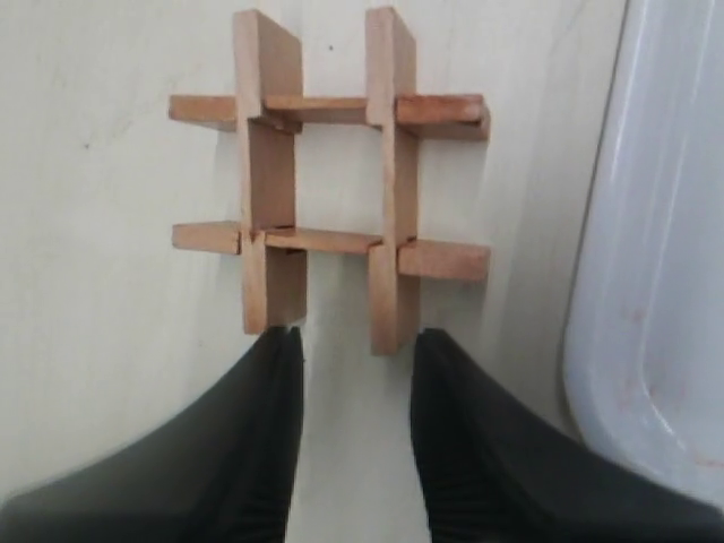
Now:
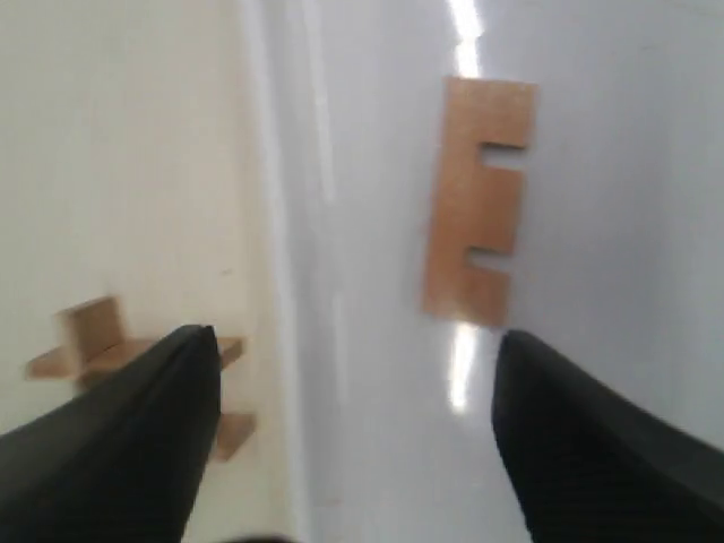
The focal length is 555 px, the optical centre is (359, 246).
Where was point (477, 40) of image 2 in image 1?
out of view
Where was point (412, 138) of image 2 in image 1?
out of view
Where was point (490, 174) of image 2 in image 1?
out of view
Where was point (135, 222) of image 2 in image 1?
out of view
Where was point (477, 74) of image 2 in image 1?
out of view
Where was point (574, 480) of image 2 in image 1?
on the gripper
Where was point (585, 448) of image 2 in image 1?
on the gripper
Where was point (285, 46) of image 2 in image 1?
out of view
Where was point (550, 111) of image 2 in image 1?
out of view
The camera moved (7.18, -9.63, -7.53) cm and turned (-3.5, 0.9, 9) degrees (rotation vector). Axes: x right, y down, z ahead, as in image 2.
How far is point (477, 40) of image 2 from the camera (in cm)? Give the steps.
In image 1: out of view, so can't triangulate
Estimated depth: about 16.5 cm
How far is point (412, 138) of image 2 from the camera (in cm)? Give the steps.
In image 1: out of view, so can't triangulate
Estimated depth: about 17.6 cm
